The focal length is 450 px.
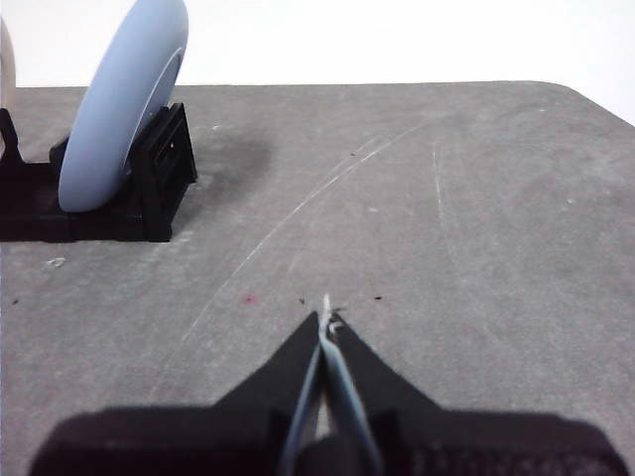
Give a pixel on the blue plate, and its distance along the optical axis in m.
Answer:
(120, 110), 0.283 m

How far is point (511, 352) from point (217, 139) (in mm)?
414

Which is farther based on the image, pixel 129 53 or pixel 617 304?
pixel 617 304

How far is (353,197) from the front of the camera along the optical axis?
0.429 m

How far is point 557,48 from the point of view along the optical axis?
2.352ft

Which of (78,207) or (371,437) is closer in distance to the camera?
(371,437)

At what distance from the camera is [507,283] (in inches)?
12.80

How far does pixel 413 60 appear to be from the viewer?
28.58 inches

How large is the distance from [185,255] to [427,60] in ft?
1.812

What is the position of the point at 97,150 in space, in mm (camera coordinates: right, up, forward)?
(-146, 56, 289)

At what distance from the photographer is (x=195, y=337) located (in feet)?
0.921

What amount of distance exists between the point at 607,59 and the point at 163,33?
722 mm

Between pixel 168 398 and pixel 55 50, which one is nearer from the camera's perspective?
pixel 168 398

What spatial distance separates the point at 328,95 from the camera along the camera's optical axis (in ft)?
2.262

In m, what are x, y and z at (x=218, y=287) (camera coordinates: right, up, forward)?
(-0.077, -0.036, 0.322)

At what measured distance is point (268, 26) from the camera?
0.687 meters

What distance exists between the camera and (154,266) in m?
0.341

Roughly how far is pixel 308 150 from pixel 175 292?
262mm
